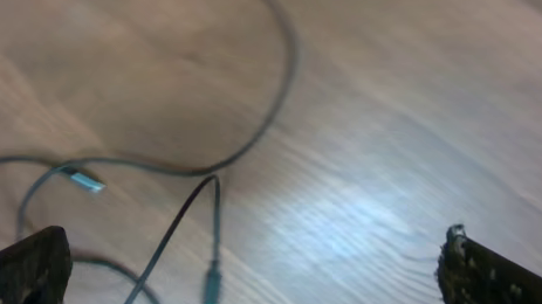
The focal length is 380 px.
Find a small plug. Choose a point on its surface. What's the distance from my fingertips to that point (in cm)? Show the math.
Where the fingertips would meet: pixel (255, 250), depth ≈ 9.5 cm
Small plug: pixel (84, 180), depth ≈ 36.3 cm
Forward = object depth − fingertip depth = 36.3 − 9.5 = 26.8 cm
Right of the fingertips ≈ -16.6 cm
Down from the fingertips ≈ 2.8 cm
Straight-line distance = √(forward² + right² + down²) = √(26.8² + (-16.6)² + 2.8²) = 31.6 cm
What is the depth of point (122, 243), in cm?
35.5
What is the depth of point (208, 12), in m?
0.383
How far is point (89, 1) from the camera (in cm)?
38.6
